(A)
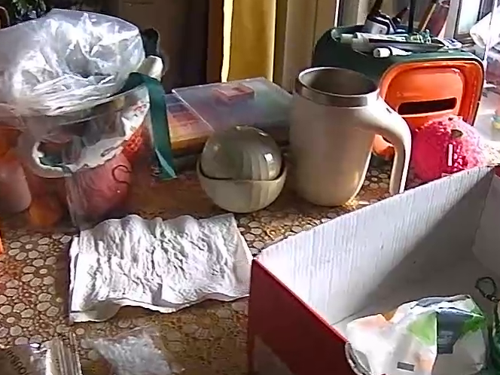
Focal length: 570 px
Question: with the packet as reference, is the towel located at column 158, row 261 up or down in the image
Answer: up

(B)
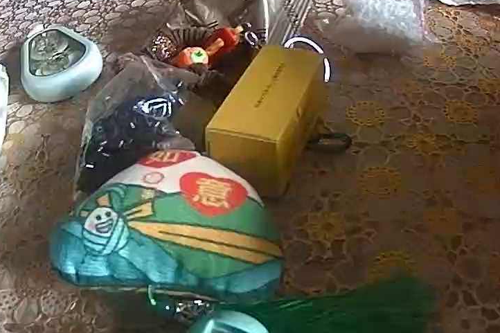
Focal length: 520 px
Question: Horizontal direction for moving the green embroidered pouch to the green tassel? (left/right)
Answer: right

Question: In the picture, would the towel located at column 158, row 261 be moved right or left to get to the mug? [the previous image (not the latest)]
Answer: right

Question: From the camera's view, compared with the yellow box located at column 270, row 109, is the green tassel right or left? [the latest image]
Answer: right

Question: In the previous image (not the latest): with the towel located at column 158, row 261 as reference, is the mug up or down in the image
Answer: up

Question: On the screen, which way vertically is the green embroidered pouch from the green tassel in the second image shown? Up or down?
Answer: up

